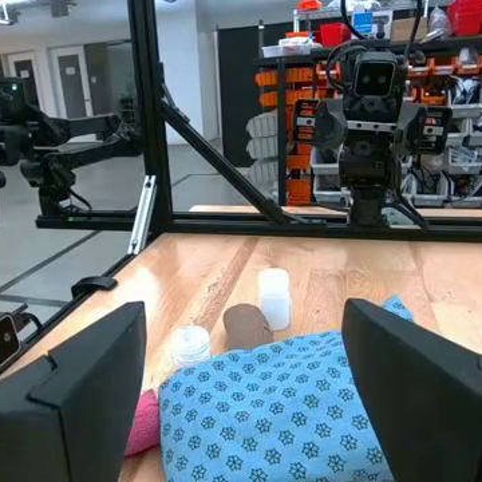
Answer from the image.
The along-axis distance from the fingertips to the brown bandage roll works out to 27 centimetres.
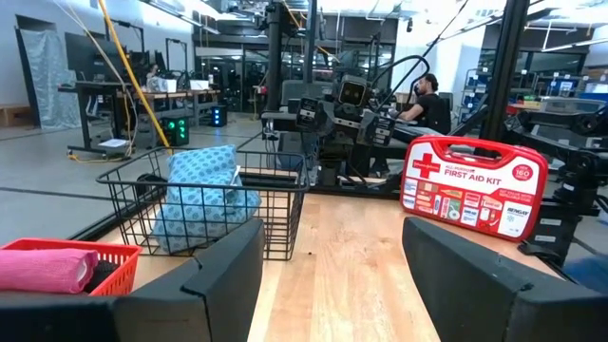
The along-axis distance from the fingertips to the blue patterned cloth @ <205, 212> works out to 29 centimetres.
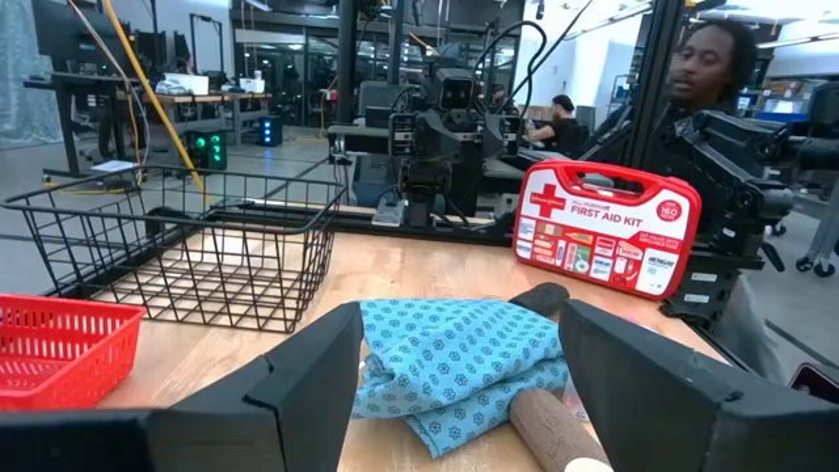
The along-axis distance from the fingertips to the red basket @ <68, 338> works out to 21 centimetres.
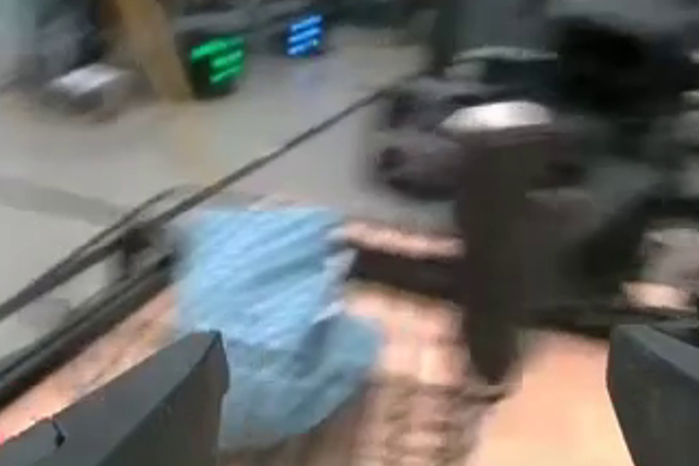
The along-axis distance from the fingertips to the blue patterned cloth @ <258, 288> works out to 35 centimetres.
